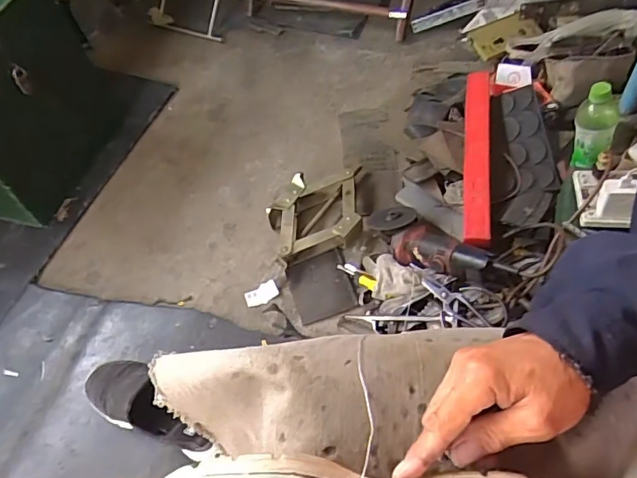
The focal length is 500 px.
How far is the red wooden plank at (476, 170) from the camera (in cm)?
91.9
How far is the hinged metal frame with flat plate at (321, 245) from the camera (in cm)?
100.3
